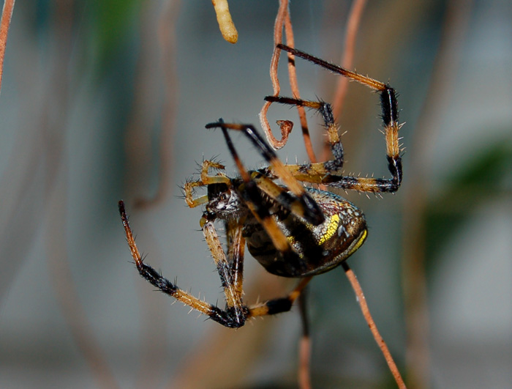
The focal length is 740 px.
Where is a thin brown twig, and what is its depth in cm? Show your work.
Location: (296, 88)
Edge pixels: (286, 13), (311, 161)
Span in the image = sqrt((311 - 286)^2 + (161 - 13)^2) = 150 px
Physical span: about 2.0 cm
Depth = focal length * physical span / span in the image = 740 * 2.0 / 150 = 9.9 cm
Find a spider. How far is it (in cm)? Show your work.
Location: (279, 211)
Edge pixels: (178, 299), (395, 105)
Span in the image = sqrt((395 - 178)^2 + (299 - 105)^2) = 291 px
Physical span: about 4.0 cm
Depth = focal length * physical span / span in the image = 740 * 4.0 / 291 = 10.2 cm
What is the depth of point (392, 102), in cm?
10.2
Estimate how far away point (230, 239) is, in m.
0.109
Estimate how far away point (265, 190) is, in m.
0.095
